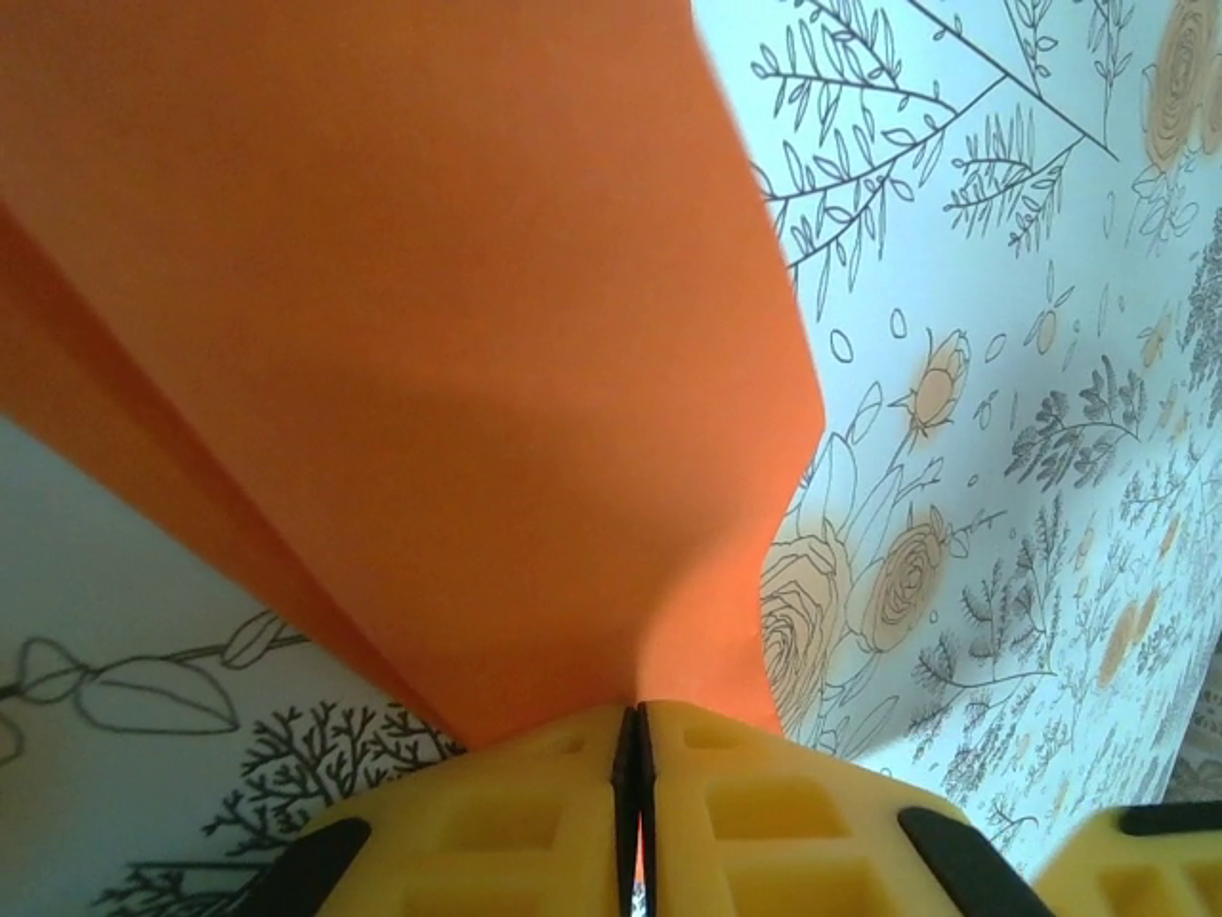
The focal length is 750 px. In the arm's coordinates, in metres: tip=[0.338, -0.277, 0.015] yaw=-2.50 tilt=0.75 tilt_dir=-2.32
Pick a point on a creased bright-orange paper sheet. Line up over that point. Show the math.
Creased bright-orange paper sheet: at (421, 344)
Where the gripper would land: (630, 731)
Gap right in the picture ≈ -0.025 m
Gap up in the picture ≈ 0.052 m
Picture right, in the arm's axes = (cos(yaw), sin(yaw)) = (cos(-2.50), sin(-2.50)) = (-0.801, -0.598)
Picture up, in the arm's axes = (-sin(yaw), cos(yaw)) = (0.598, -0.801)
Move = gap right · picture right + gap up · picture up = -0.025 · (-0.801, -0.598) + 0.052 · (0.598, -0.801) = (0.051, -0.027) m
New position = tip + move = (0.338, -0.277) + (0.051, -0.027) = (0.389, -0.304) m
Length of the move = √(0.051² + (-0.027)²) = 0.058 m
Lined up before the move (within 0.02 m)? 0.058 ≥ 0.02, so no
